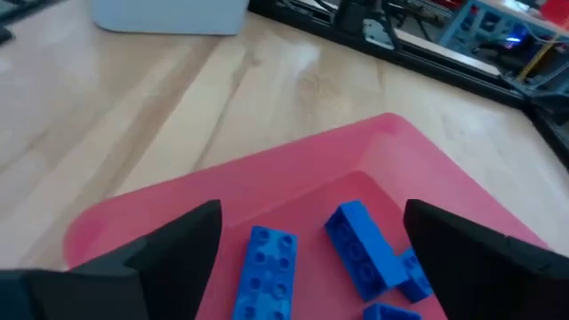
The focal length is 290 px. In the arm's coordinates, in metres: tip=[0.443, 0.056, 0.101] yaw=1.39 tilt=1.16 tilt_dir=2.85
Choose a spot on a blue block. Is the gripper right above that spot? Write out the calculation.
Blue block: at (263, 302)
Where the gripper would land: (270, 289)
Error right in the picture ≈ -0.003 m
Error up in the picture ≈ -0.007 m
Picture right, in the arm's axes = (cos(yaw), sin(yaw)) = (cos(1.39), sin(1.39)) = (0.180, 0.984)
Picture up, in the arm's axes = (-sin(yaw), cos(yaw)) = (-0.984, 0.180)
Move = error right × picture right + error up × picture up = -0.003 × (0.180, 0.984) + (-0.007) × (-0.984, 0.180) = (0.006, -0.004) m
Goal = tip + move = (0.443, 0.056) + (0.006, -0.004) = (0.449, 0.052) m
Length of the move = √(0.006² + (-0.004)²) = 0.007 m
Lined up (within 0.02 m)? 0.007 < 0.02, so yes
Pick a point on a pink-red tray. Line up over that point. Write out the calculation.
Pink-red tray: at (370, 161)
Where the gripper would land: (270, 289)
Error right in the picture ≈ 0.095 m
Error up in the picture ≈ 0.134 m
Picture right, in the arm's axes = (cos(yaw), sin(yaw)) = (cos(1.39), sin(1.39)) = (0.180, 0.984)
Picture up, in the arm's axes = (-sin(yaw), cos(yaw)) = (-0.984, 0.180)
Move = error right × picture right + error up × picture up = 0.095 × (0.180, 0.984) + 0.134 × (-0.984, 0.180) = (-0.115, 0.118) m
Goal = tip + move = (0.443, 0.056) + (-0.115, 0.118) = (0.328, 0.174) m
Length of the move = √((-0.115)² + 0.118²) = 0.165 m
Lined up before moving (within 0.02 m)? 0.165 ≥ 0.02, so no
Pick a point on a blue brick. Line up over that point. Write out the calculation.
Blue brick: at (415, 288)
Where the gripper would land: (270, 289)
Error right in the picture ≈ 0.107 m
Error up in the picture ≈ 0.015 m
Picture right, in the arm's axes = (cos(yaw), sin(yaw)) = (cos(1.39), sin(1.39)) = (0.180, 0.984)
Picture up, in the arm's axes = (-sin(yaw), cos(yaw)) = (-0.984, 0.180)
Move = error right × picture right + error up × picture up = 0.107 × (0.180, 0.984) + 0.015 × (-0.984, 0.180) = (0.005, 0.108) m
Goal = tip + move = (0.443, 0.056) + (0.005, 0.108) = (0.448, 0.164) m
Length of the move = √(0.005² + 0.108²) = 0.108 m
Lined up before moving (within 0.02 m)? 0.108 ≥ 0.02, so no
